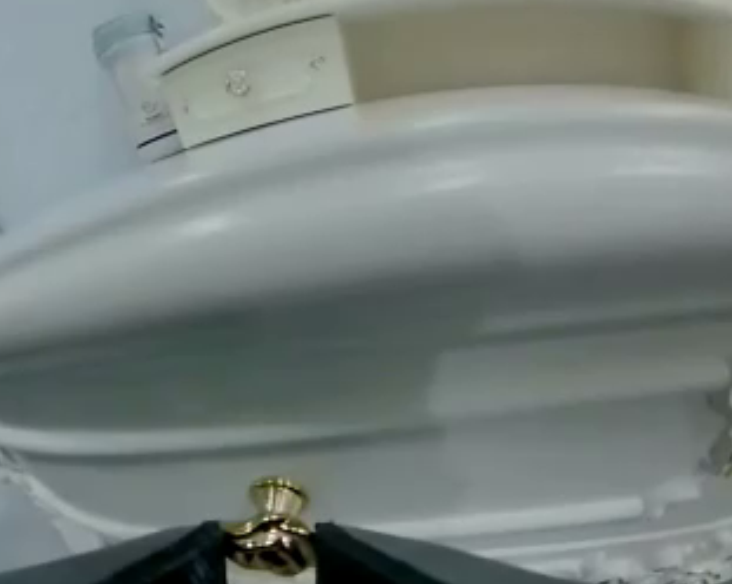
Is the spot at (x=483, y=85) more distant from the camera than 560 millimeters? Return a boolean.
False
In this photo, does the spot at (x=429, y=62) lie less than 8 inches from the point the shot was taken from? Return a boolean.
False
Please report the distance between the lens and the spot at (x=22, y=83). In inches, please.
15.2
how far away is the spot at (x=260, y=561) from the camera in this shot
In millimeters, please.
82
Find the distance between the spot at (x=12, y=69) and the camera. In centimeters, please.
37.0
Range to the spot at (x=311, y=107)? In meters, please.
0.296
